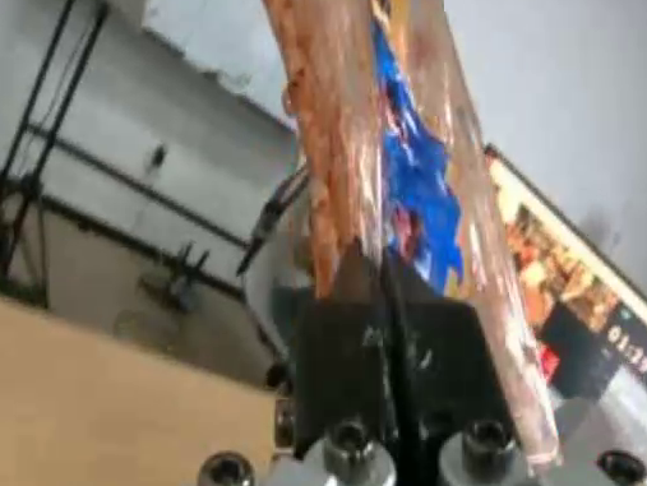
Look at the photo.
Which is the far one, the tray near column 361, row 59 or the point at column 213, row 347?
In this photo, of the tray near column 361, row 59 and the point at column 213, row 347, the more distant one is the point at column 213, row 347.

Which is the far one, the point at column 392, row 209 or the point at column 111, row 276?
In this photo, of the point at column 392, row 209 and the point at column 111, row 276, the more distant one is the point at column 111, row 276.

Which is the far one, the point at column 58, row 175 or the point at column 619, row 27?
In this photo, of the point at column 58, row 175 and the point at column 619, row 27, the more distant one is the point at column 619, row 27.

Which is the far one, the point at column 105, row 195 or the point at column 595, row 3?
In this photo, of the point at column 105, row 195 and the point at column 595, row 3, the more distant one is the point at column 595, row 3.

